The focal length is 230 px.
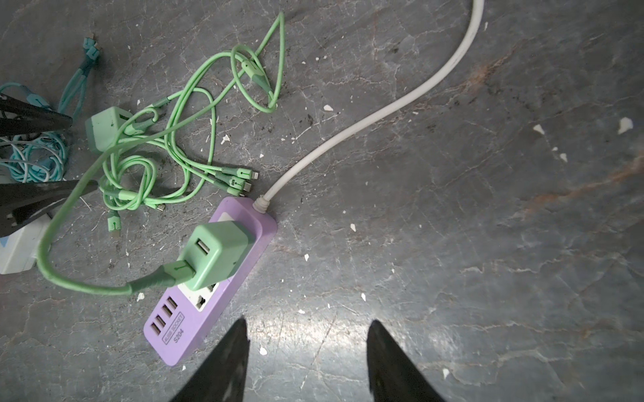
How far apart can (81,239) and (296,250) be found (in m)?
0.29

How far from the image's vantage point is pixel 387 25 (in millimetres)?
198

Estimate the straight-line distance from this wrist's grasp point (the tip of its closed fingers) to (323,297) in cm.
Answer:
11.6

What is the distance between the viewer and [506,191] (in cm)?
17.0

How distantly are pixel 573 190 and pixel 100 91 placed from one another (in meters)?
0.49

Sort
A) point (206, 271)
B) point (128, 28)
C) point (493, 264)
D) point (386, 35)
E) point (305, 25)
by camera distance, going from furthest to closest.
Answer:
point (128, 28) > point (305, 25) > point (386, 35) > point (493, 264) > point (206, 271)

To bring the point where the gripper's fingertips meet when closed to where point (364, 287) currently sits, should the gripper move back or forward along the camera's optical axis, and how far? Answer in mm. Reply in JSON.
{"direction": "forward", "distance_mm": 101}

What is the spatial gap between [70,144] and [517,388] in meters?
0.53

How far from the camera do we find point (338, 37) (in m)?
0.21

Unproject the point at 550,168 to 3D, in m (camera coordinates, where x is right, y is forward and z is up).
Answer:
(0.176, 0.164, 0.022)

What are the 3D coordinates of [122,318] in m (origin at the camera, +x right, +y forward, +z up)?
(-0.220, 0.269, -0.132)

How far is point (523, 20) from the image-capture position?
0.561 feet

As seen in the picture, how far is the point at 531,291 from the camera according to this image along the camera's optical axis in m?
0.16

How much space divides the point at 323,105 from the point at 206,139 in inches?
5.14

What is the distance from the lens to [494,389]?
16.8 cm

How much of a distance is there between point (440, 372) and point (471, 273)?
78mm

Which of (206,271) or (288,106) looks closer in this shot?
(206,271)

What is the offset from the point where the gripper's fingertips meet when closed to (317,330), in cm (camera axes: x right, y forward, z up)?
(1.0, 11.1, -6.0)

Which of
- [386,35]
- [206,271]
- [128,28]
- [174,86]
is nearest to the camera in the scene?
[206,271]

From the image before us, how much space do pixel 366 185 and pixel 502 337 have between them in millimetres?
146

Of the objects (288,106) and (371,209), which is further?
(288,106)

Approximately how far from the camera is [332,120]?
208mm

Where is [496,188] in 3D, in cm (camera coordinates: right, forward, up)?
(14.4, 17.2, 0.9)

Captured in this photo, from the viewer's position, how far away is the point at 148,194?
0.866 ft

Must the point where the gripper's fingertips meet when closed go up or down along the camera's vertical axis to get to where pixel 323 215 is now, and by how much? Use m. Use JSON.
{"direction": "up", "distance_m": 0.037}

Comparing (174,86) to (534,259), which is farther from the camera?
(174,86)

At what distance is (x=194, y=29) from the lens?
10.00 inches
